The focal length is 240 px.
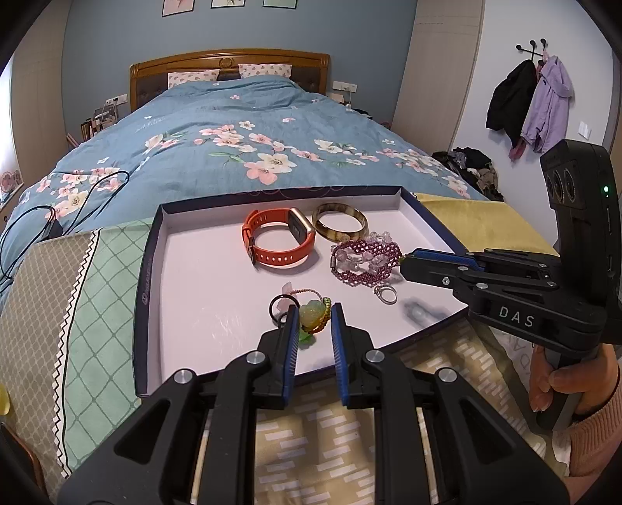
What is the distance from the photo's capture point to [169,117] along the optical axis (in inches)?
28.97

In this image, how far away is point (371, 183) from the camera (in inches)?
21.15

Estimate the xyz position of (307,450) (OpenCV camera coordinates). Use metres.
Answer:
(-0.004, 0.118, 0.104)

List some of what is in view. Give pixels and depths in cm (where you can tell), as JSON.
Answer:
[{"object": "black ring", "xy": [281, 305]}, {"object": "pale green bead", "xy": [311, 310], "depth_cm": 12.5}, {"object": "orange smartwatch", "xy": [278, 241], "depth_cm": 23.1}, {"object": "blue floral quilt", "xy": [233, 128], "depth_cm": 67.1}, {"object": "white box lid", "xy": [202, 272], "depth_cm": 19.0}, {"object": "amber bangle", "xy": [340, 225]}]

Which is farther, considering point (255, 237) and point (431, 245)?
point (431, 245)

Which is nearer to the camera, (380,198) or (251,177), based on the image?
(380,198)

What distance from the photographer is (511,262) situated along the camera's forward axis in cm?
13.0

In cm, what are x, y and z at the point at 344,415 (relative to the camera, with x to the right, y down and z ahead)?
(1.9, 10.4, 12.4)

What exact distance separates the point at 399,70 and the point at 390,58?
17.6 cm

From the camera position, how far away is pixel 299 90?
1.507m

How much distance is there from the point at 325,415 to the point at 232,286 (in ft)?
0.395

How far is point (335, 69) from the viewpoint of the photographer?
1.799 meters

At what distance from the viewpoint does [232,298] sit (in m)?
0.176

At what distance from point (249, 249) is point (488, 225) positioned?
1.269 ft

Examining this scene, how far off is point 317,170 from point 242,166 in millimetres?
171

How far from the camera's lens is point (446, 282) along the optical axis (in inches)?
5.39

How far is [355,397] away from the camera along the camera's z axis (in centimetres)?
6.5

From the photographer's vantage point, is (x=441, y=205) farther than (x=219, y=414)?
Yes
